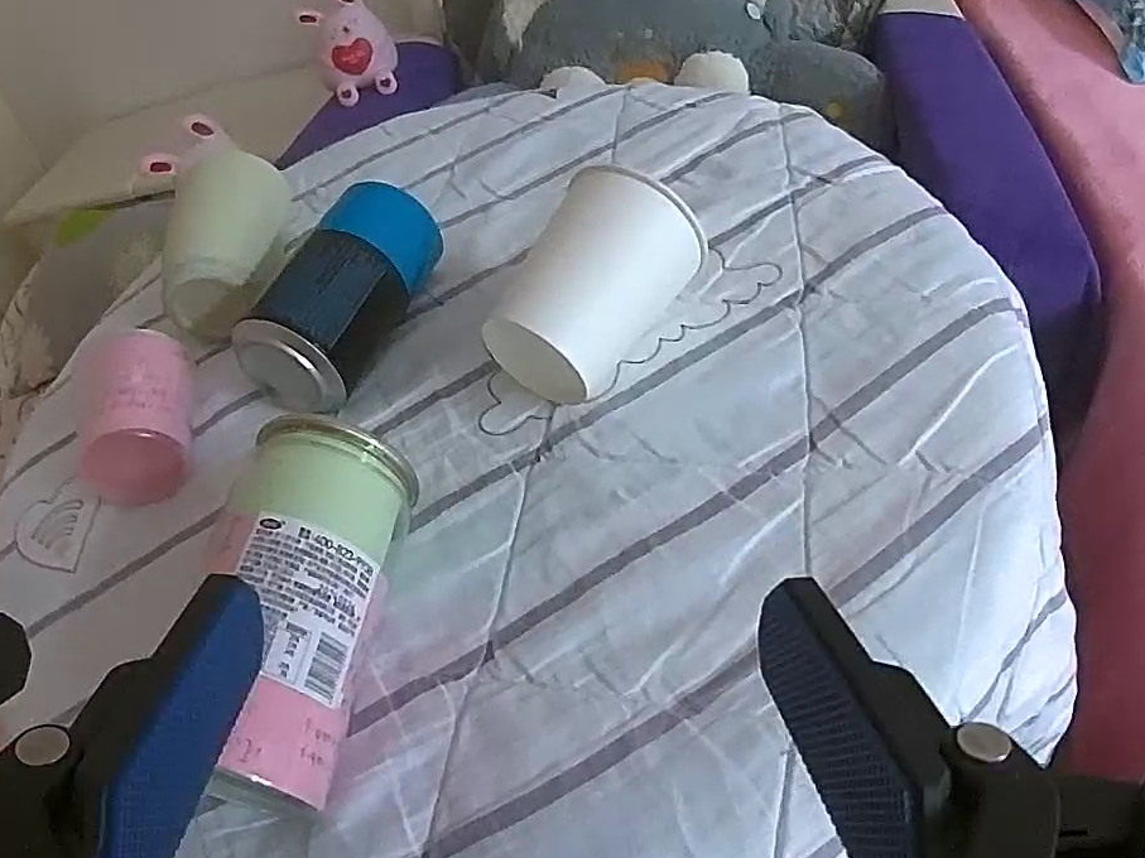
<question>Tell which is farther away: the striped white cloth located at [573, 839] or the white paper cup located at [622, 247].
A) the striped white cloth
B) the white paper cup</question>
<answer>B</answer>
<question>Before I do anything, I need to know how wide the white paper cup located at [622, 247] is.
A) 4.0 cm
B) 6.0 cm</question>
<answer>B</answer>
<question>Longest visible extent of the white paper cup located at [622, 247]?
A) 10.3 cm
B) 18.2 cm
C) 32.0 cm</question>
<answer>A</answer>
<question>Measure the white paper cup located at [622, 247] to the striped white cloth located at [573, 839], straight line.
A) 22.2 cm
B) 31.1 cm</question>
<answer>A</answer>
